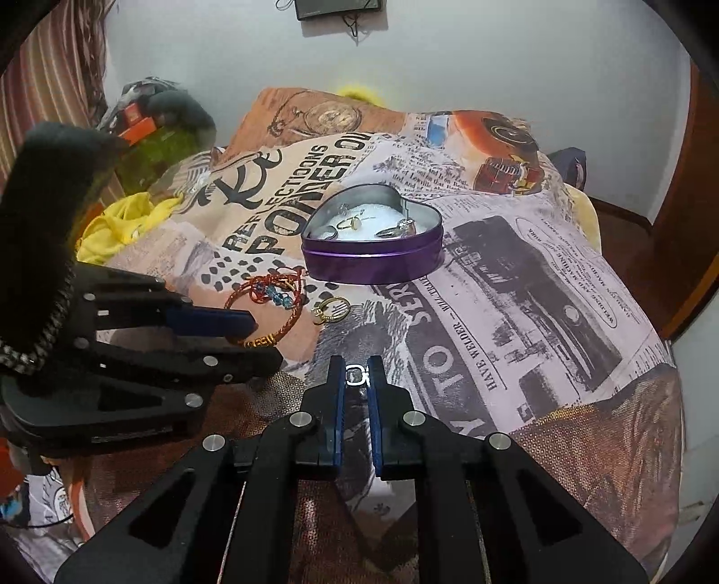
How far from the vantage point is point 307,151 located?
349 mm

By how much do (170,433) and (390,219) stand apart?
0.202 metres

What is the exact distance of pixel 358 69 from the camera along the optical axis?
1029 millimetres

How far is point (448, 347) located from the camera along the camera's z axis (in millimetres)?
143

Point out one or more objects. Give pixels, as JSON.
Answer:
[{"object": "small silver ring", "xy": [356, 375]}]

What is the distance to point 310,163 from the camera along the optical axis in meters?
0.332

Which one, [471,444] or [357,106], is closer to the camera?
[471,444]

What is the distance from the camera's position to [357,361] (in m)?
0.151

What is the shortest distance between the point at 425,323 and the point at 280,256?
0.441ft

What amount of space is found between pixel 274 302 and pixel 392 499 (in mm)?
146

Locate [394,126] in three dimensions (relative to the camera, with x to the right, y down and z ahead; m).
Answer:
(0.104, -0.402, 0.563)

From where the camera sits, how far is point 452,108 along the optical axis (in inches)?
42.74

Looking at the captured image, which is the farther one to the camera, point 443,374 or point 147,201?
point 147,201

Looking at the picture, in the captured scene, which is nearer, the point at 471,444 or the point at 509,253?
the point at 471,444

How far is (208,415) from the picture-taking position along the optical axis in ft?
0.434

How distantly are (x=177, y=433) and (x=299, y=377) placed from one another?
0.083 metres

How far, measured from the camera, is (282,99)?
56.3cm

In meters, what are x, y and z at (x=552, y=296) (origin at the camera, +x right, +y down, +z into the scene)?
(0.142, 0.000, 0.156)
